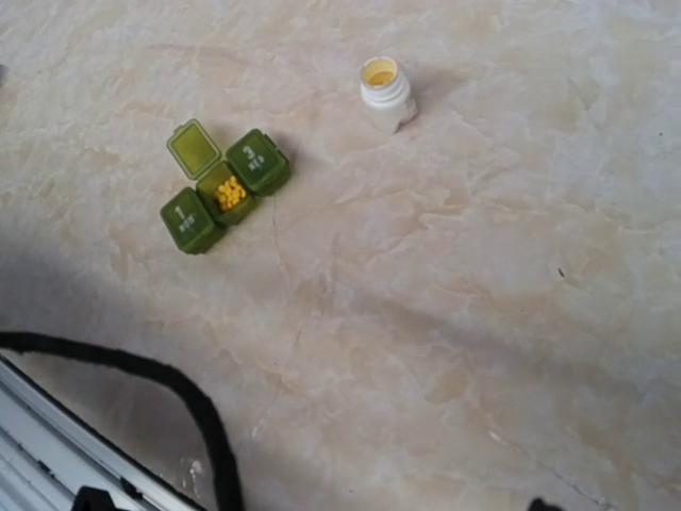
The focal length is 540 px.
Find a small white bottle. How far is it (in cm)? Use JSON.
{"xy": [384, 84], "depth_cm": 29.7}
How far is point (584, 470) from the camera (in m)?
0.237
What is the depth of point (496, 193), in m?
0.301
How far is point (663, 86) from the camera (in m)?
0.286
